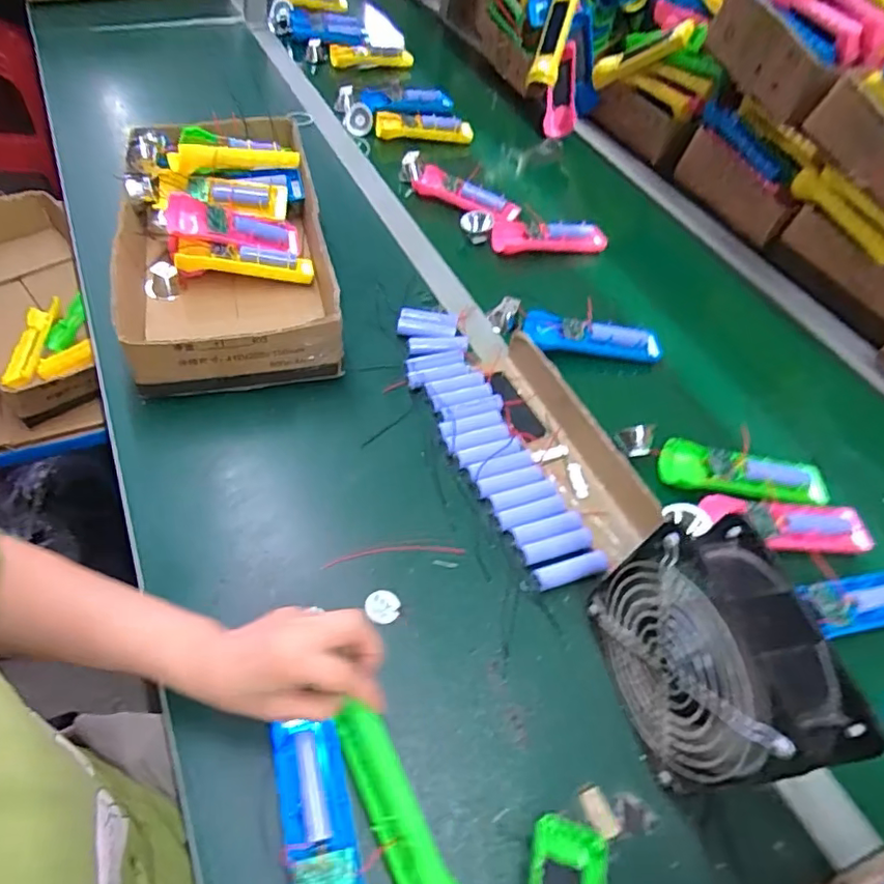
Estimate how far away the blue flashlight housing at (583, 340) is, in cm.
68.5
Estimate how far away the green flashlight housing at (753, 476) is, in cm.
57.9
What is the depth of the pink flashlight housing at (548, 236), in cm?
81.3
